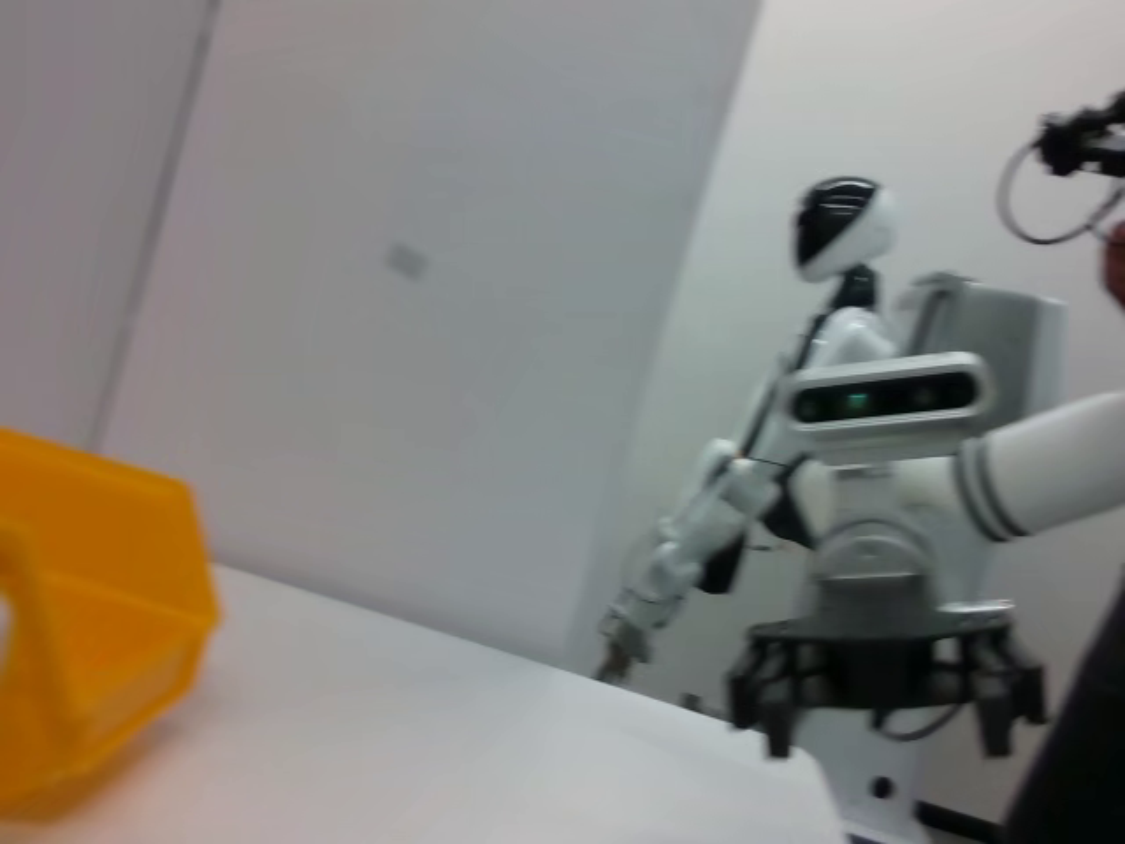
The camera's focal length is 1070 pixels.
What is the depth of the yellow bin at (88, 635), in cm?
49.6
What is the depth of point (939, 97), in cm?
246.7
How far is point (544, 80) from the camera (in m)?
0.788
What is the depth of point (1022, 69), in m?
2.447
